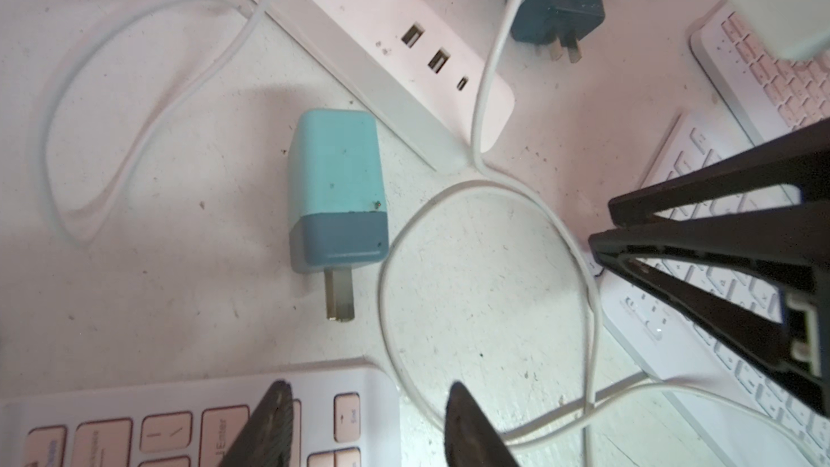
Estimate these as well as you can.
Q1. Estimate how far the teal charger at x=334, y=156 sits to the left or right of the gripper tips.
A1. 0.9 centimetres to the left or so.

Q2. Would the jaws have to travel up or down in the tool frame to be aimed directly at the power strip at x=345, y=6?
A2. Move the gripper up.

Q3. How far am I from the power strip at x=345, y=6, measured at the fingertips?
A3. Close to 12.6 centimetres.

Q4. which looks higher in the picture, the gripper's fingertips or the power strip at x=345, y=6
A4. In the picture, the power strip at x=345, y=6 appears higher than the gripper's fingertips.

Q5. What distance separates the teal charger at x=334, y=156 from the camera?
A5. I'd say 11.5 centimetres.

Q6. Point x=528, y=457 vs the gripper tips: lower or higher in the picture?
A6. In the picture, point x=528, y=457 appears lower than the gripper tips.

